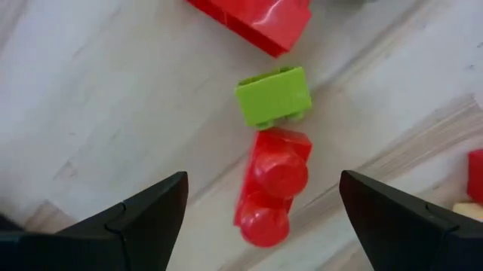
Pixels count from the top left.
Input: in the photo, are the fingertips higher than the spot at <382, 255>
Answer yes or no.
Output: Yes.
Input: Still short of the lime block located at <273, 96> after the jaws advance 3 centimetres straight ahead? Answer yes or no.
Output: No
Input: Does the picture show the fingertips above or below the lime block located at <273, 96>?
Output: The fingertips appear below the lime block located at <273, 96> in the picture.
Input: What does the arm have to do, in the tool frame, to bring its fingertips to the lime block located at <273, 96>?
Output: Shift 0.3 centimetres right, 3.5 centimetres up and 1.4 centimetres forward.
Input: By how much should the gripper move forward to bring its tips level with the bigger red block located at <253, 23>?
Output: Close to 1.4 centimetres.
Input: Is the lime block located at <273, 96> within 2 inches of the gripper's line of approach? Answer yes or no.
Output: Yes
